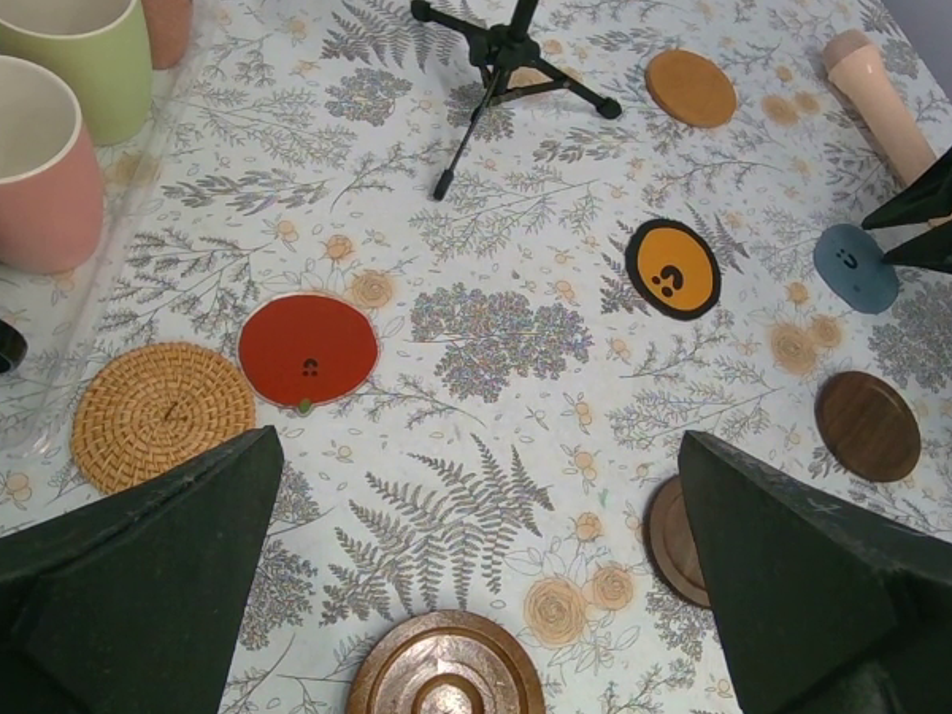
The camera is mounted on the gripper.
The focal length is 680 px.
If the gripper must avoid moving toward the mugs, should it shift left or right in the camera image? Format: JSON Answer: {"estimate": "right"}
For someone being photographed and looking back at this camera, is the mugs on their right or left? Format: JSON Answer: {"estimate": "right"}
